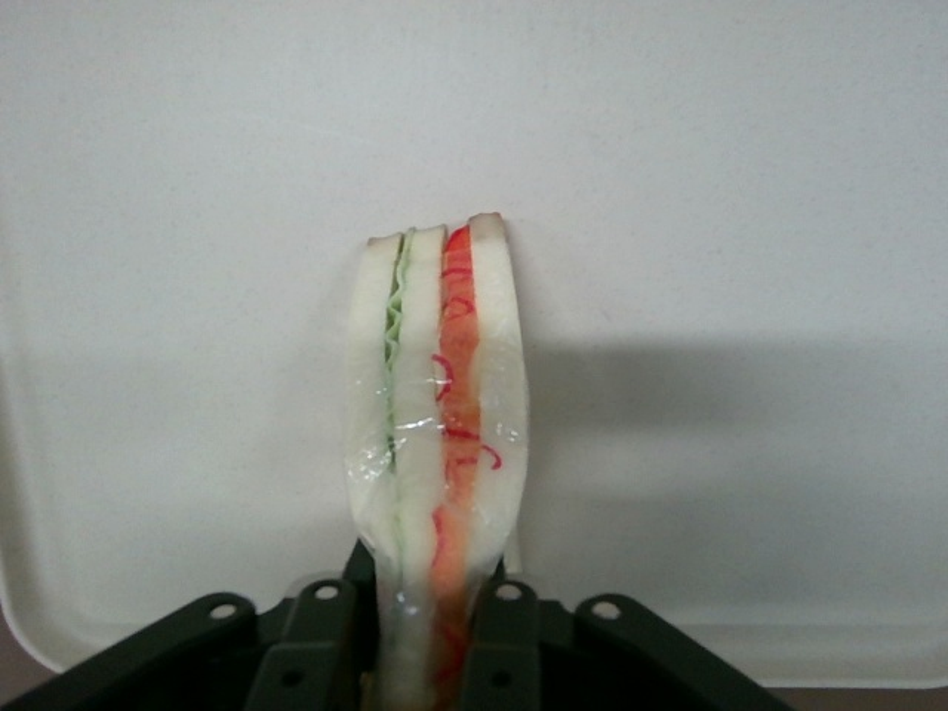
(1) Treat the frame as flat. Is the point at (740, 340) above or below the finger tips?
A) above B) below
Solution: A
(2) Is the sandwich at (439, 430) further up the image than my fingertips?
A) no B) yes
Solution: B
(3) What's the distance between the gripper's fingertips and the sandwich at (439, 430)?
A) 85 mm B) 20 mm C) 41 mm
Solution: C
